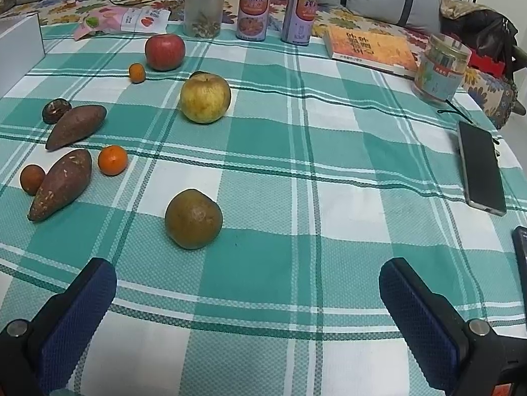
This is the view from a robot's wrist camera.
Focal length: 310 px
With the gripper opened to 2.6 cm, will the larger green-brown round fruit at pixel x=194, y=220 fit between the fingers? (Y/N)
N.
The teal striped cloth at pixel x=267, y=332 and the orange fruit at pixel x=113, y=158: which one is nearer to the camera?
Pretty sure it's the teal striped cloth.
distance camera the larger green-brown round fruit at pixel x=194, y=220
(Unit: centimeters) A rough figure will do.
About 24 cm.
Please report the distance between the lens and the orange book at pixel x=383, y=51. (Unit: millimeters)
615 mm from the camera.
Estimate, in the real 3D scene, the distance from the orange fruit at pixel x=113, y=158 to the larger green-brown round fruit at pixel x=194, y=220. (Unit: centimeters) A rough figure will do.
The distance is about 13 cm.
